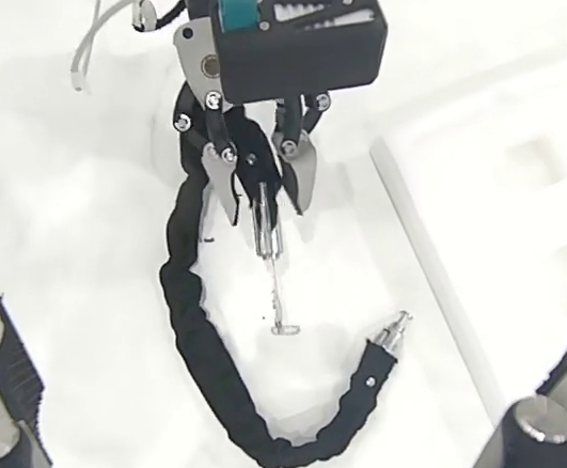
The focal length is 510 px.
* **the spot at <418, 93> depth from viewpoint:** 44.5 centimeters
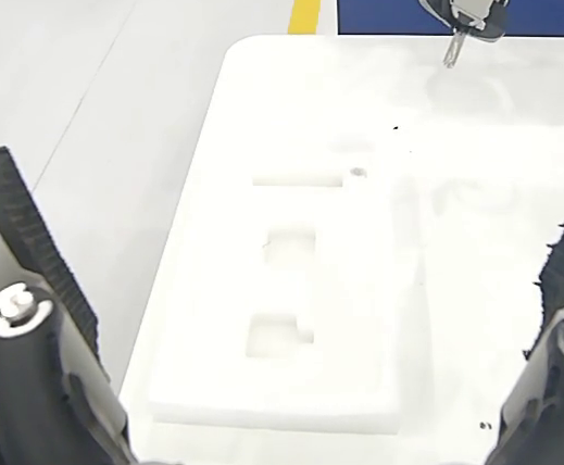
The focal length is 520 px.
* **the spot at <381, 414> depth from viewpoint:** 39.8 centimeters
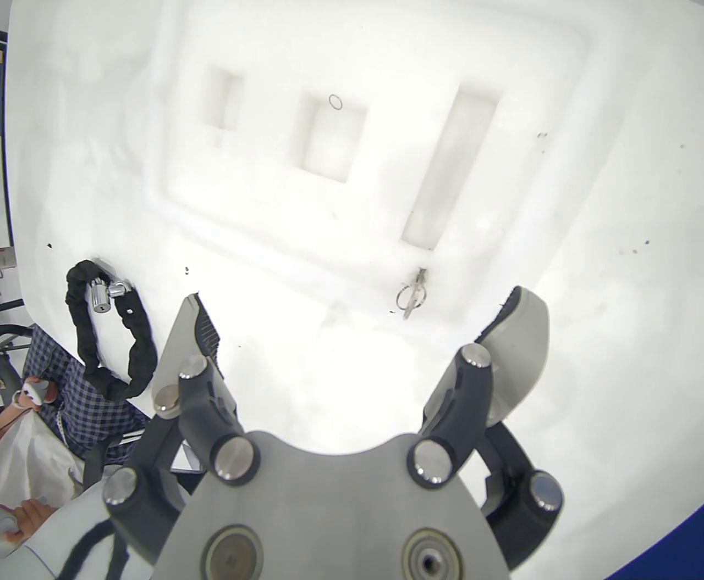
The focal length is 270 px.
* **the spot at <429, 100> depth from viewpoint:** 15.0 centimeters
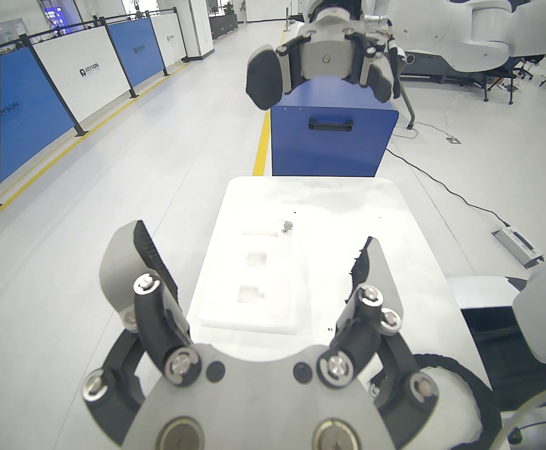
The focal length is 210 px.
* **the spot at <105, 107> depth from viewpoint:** 312.6 centimeters
